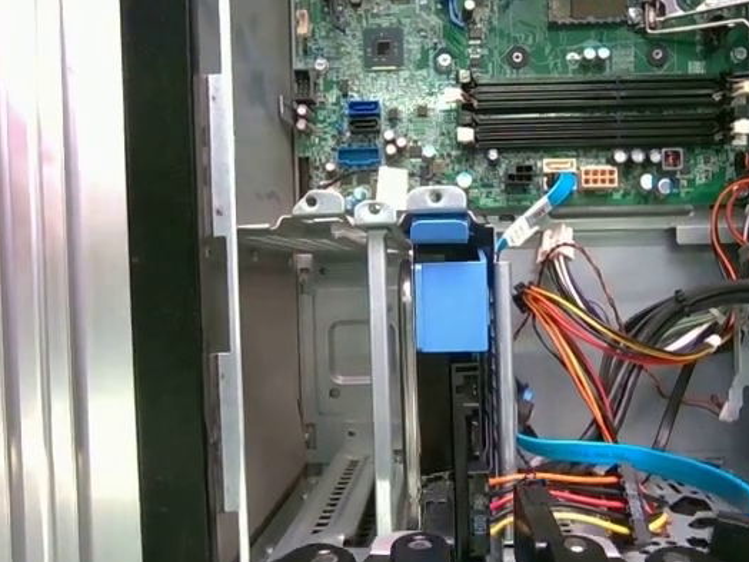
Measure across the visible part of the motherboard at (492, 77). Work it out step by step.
Real span ≈ 23.7 cm
Edge pixels: (295, 77), (743, 77)
Span in the image = 743 − 295 = 448 px
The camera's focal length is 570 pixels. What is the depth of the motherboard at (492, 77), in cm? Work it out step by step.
Distance from the camera = focal length × real span ÷ span in the image = 570 × 23.7 ÷ 448 = 30.2 cm
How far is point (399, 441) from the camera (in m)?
0.175
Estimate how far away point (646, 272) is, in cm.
32.0
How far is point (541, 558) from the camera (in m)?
0.113
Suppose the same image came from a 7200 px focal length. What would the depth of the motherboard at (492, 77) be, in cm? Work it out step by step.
Distance from the camera = focal length × real span ÷ span in the image = 7200 × 23.7 ÷ 448 = 380.9 cm
